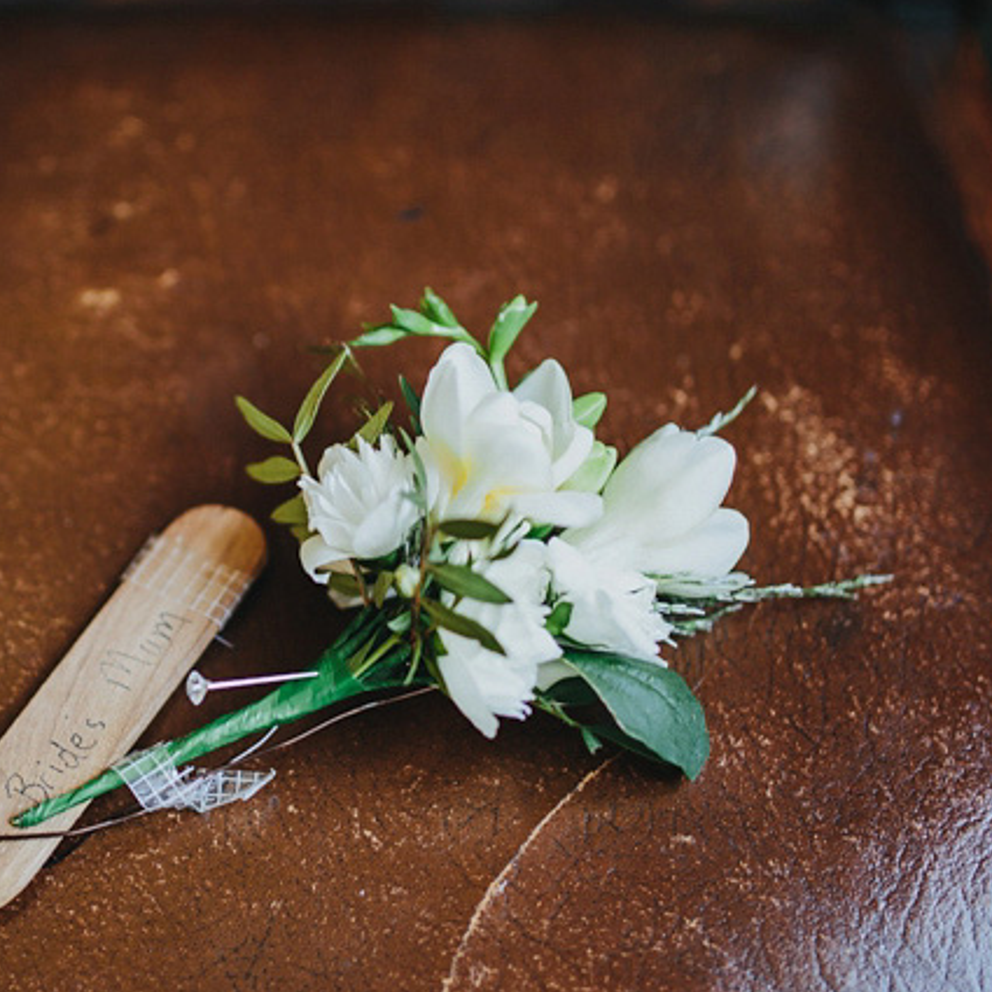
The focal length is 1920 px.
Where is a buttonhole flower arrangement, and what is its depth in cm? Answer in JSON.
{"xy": [498, 556], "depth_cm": 28.6}
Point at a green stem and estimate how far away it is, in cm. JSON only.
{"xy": [246, 717], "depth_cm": 30.2}
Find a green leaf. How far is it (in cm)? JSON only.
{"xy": [647, 708], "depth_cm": 29.7}
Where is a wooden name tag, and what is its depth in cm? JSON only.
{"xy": [92, 706], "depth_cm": 30.8}
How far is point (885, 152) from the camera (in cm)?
38.3
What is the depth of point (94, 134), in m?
0.390
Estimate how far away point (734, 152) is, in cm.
38.2
